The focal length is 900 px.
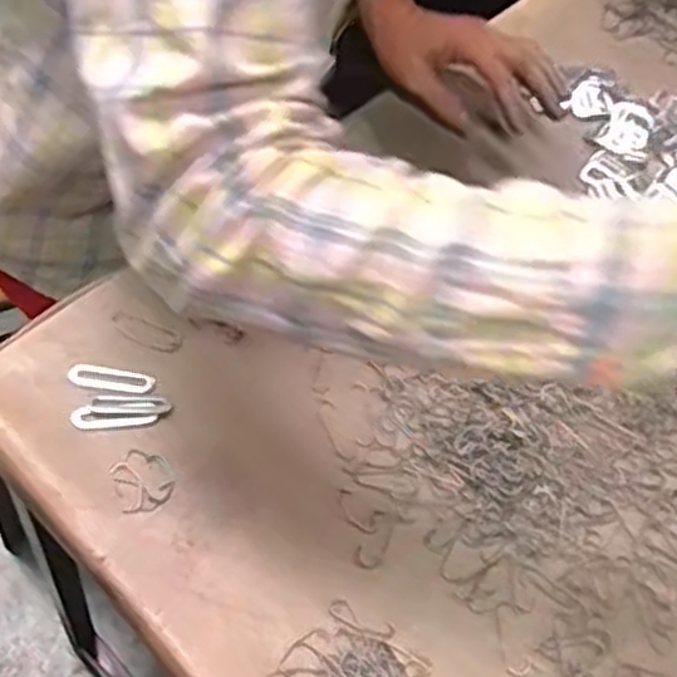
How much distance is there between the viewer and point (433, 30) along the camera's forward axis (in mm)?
700

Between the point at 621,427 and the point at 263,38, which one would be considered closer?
the point at 263,38

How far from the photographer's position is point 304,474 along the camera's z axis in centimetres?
56.7

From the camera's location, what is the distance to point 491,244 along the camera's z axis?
0.330 meters

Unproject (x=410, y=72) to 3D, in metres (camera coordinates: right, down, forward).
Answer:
(0.050, -0.197, 0.695)

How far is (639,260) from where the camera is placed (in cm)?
32.5

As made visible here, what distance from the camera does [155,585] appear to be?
514 mm

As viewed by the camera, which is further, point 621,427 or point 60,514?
point 621,427

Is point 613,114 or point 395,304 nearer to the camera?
point 395,304

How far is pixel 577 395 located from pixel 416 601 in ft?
0.611

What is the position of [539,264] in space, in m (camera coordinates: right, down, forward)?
(0.068, -0.025, 0.327)

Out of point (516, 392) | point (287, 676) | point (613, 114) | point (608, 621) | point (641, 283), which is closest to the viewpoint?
point (641, 283)

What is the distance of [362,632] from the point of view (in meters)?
0.522

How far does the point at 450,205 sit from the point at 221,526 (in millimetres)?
281

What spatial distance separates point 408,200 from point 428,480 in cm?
28.2

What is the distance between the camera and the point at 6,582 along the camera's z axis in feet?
4.133

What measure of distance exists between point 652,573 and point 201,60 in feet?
1.382

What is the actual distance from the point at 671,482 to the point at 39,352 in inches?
16.52

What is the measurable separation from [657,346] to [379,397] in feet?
0.932

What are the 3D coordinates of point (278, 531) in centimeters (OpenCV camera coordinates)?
(-3.8, 11.9, 54.5)

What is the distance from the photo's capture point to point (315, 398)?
597 millimetres

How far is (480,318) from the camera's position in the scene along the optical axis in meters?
0.337

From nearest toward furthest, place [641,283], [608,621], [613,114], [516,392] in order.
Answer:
[641,283] < [608,621] < [516,392] < [613,114]
